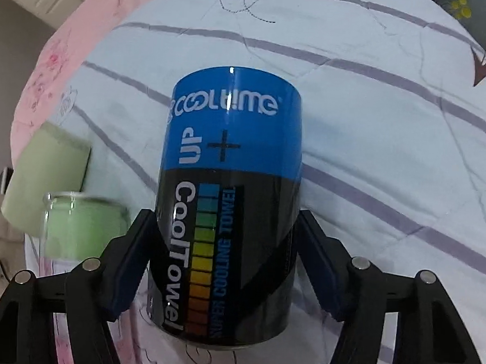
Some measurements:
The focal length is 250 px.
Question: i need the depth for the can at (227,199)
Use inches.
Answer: 3.2

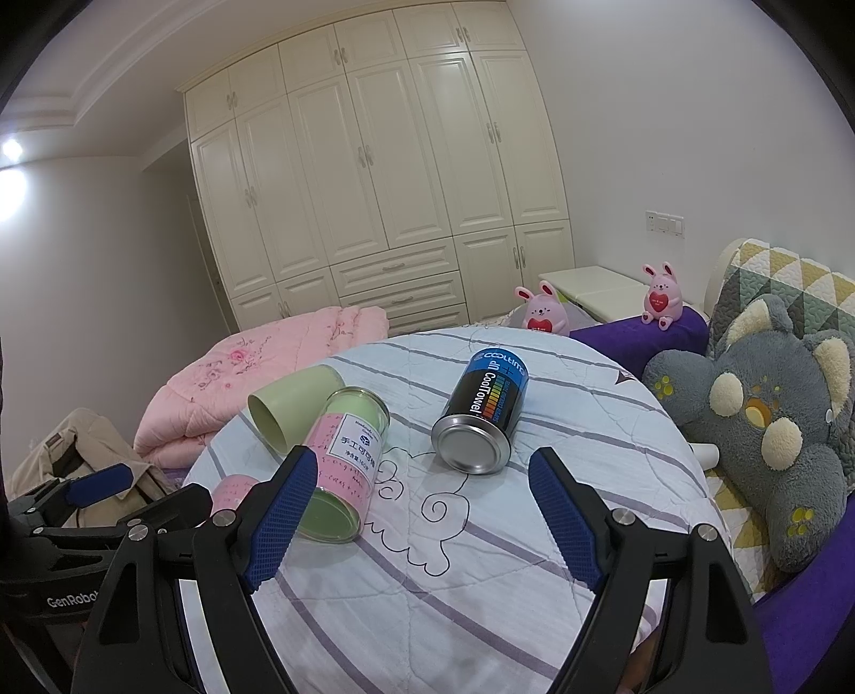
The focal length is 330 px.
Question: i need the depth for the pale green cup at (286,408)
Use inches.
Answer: 12.6

